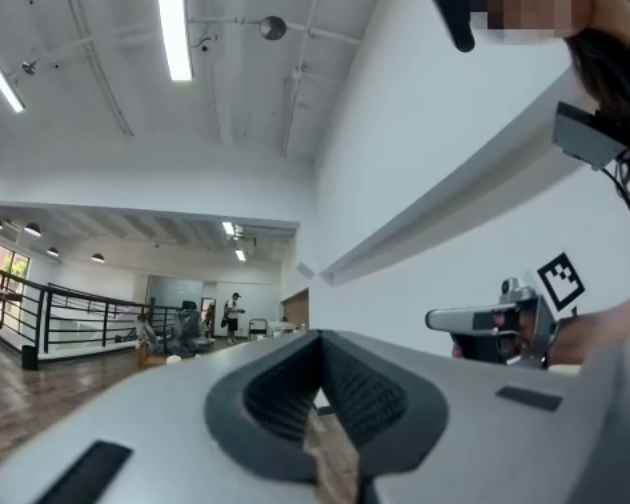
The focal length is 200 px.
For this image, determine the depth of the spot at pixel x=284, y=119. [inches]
about 88.0 inches
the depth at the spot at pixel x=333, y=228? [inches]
about 68.4 inches
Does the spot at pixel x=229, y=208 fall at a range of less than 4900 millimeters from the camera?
yes
